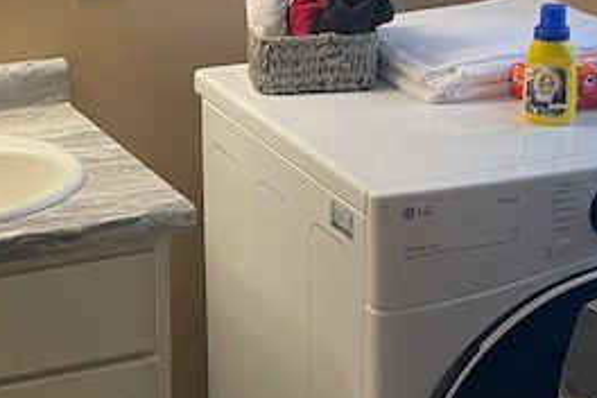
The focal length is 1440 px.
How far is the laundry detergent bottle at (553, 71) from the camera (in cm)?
193.7
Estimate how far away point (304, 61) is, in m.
2.117
